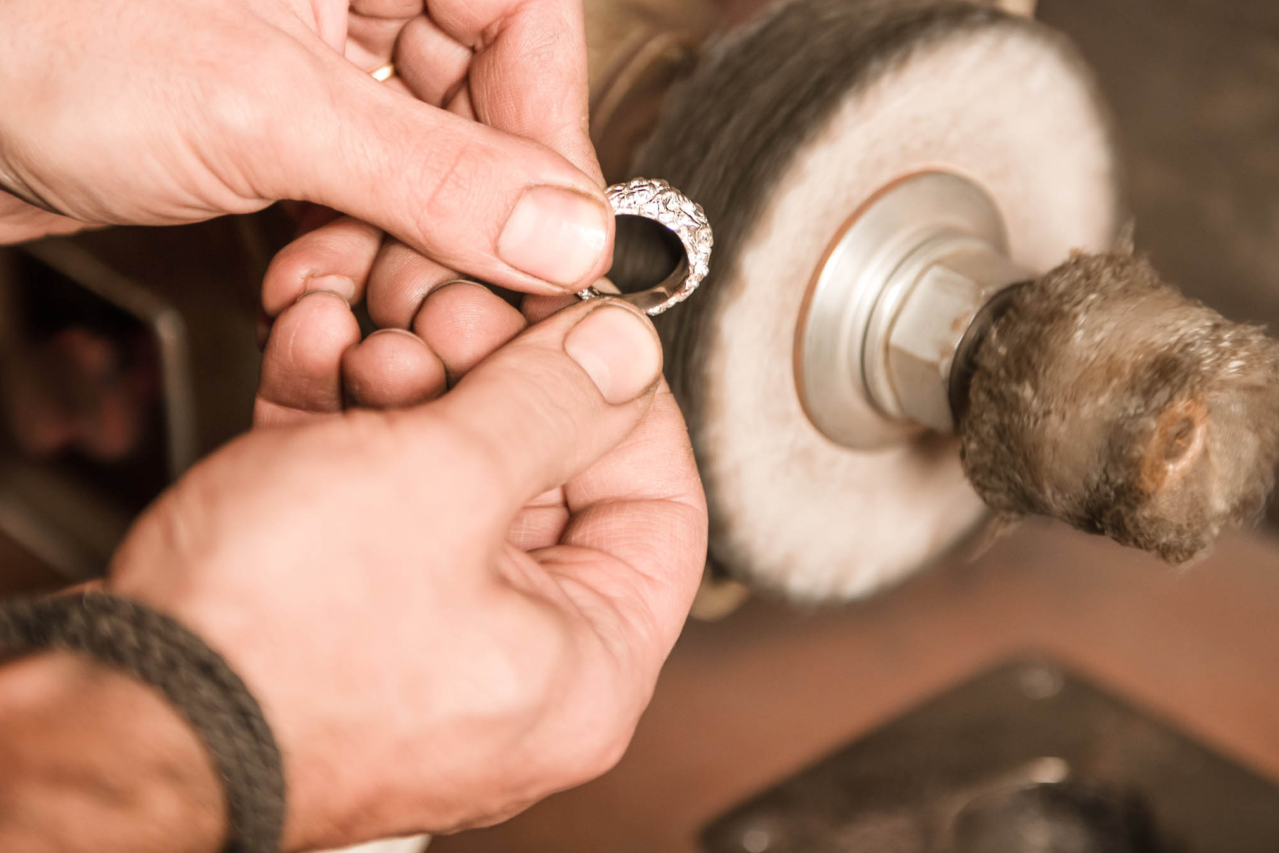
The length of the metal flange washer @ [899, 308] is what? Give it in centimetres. 5.1
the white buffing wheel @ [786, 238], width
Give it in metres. 0.106
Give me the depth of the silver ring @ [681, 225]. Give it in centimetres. 29.3
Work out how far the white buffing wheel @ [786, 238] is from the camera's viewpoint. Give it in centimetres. 30.3
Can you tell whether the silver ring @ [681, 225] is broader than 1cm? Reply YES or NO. YES
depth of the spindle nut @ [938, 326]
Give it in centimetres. 31.4
